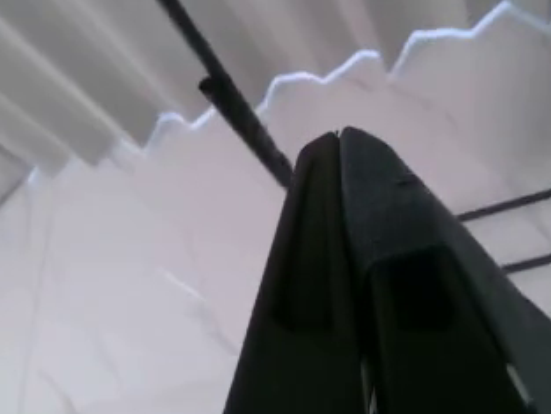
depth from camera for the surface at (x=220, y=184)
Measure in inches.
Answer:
62.0 inches.
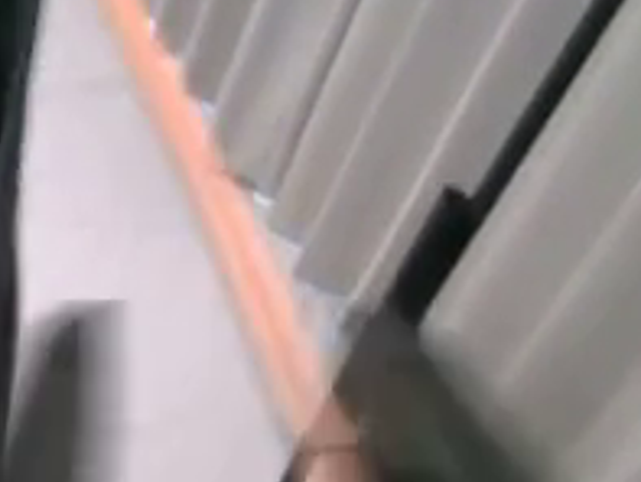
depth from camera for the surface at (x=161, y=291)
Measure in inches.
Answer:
73.8 inches.
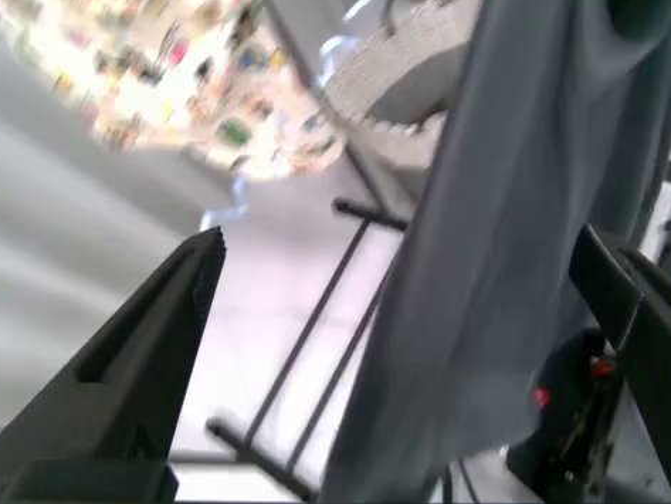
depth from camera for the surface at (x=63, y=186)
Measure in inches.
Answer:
45.6 inches.
